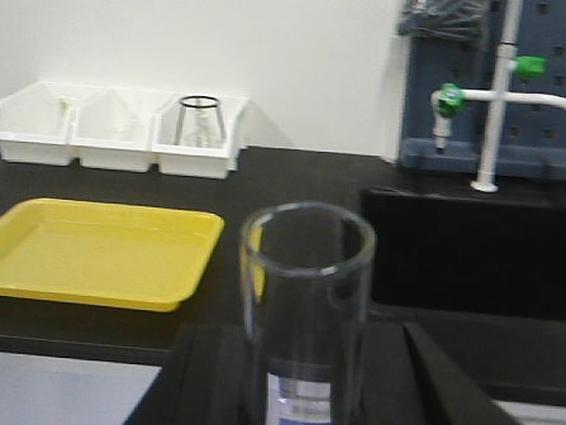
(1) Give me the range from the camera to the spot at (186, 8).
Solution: 134 cm
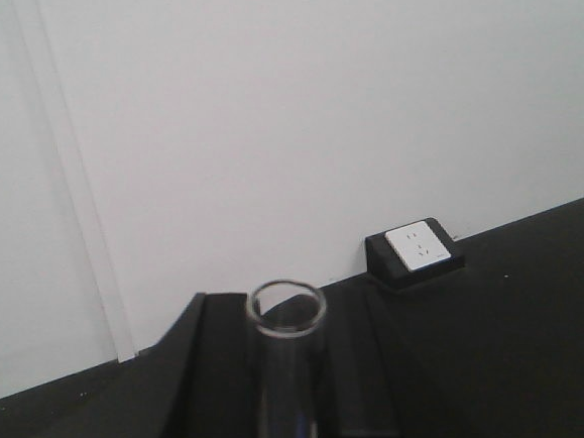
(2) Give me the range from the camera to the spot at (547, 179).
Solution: 108 cm
